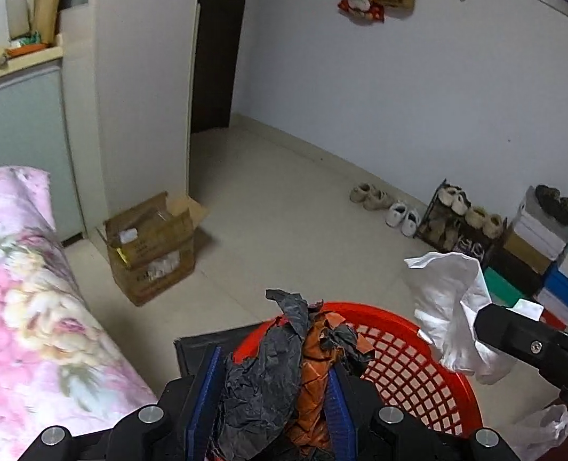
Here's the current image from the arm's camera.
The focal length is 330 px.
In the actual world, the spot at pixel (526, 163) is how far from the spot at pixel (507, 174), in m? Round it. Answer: 0.12 m
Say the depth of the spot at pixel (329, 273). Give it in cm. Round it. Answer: 127 cm
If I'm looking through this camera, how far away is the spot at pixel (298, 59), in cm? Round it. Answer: 184 cm
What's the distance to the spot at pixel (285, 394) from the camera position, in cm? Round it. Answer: 9 cm
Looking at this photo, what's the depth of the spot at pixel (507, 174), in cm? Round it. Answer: 138 cm
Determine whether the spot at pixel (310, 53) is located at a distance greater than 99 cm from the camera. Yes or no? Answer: Yes
